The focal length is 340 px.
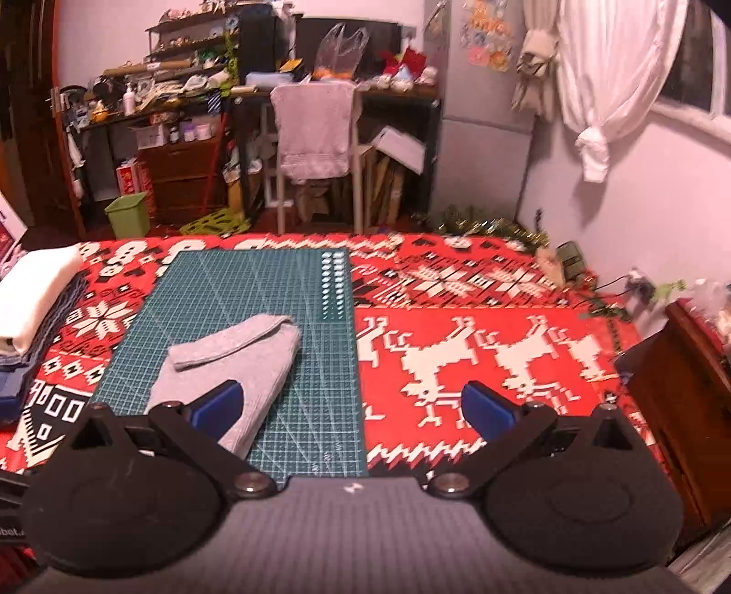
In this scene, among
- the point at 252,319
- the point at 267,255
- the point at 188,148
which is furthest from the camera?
the point at 188,148

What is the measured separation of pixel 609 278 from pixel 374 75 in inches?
60.96

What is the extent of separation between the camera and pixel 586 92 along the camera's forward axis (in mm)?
892

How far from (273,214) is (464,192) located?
1068 millimetres

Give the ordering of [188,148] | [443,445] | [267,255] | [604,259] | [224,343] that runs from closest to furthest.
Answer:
[443,445] < [224,343] < [267,255] < [604,259] < [188,148]

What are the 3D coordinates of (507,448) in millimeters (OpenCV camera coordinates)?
(34, 32, 64)

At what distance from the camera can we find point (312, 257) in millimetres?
535

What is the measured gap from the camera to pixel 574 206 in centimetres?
126.0

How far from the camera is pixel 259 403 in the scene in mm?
276

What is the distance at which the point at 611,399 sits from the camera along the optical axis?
30.0cm

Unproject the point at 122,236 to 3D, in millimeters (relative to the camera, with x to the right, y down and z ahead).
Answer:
(-1301, -365, 1586)

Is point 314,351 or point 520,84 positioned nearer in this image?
point 314,351

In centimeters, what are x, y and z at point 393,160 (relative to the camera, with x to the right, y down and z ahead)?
(21.3, -71.0, 160.6)

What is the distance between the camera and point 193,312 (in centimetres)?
41.4

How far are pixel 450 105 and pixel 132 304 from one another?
1507mm

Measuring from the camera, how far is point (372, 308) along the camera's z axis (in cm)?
43.6

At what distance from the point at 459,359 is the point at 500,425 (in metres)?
0.28

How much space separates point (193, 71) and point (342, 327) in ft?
6.33

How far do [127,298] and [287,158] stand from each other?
0.93 metres

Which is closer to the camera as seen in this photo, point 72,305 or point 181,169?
point 72,305

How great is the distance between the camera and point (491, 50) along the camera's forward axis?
3.763 feet

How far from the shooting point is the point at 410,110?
1.52 m

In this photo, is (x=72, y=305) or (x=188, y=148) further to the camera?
(x=188, y=148)
